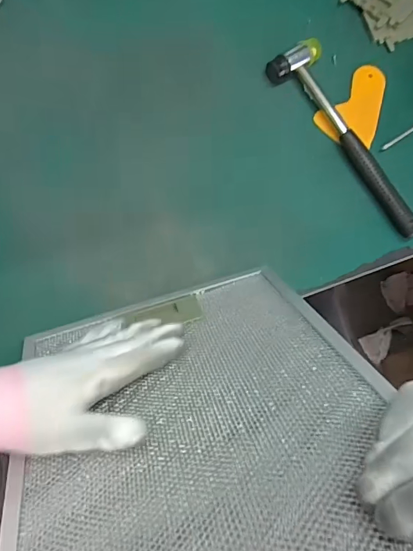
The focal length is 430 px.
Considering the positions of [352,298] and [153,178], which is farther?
[352,298]

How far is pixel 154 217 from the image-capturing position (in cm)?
46.6

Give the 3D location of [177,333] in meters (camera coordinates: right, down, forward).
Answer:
(-0.025, 0.051, 0.376)

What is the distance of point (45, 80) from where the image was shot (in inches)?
18.40

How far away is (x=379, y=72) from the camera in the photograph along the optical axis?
507 millimetres

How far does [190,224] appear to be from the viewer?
46.8 centimetres

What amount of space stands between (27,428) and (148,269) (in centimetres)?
21.9

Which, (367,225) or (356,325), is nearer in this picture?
(367,225)

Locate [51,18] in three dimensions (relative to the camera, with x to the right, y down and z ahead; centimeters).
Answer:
(-17.0, -28.2, 48.2)

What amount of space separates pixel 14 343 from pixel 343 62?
0.469m

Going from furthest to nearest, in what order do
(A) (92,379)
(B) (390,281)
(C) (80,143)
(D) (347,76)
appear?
1. (B) (390,281)
2. (D) (347,76)
3. (C) (80,143)
4. (A) (92,379)

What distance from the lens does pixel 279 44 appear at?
0.507 metres

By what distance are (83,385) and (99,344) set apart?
5.8 cm

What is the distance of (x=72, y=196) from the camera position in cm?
45.0

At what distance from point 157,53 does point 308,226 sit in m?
0.254

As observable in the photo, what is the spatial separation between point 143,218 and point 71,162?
0.094m

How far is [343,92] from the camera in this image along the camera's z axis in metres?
0.501

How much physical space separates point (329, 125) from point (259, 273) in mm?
185

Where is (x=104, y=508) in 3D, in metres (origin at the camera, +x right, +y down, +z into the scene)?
(-0.066, 0.150, 0.272)

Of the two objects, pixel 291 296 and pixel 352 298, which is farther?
pixel 352 298

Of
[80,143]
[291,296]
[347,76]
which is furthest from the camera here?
[347,76]

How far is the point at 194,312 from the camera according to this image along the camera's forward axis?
0.410 metres

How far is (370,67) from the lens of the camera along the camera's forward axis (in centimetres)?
50.5
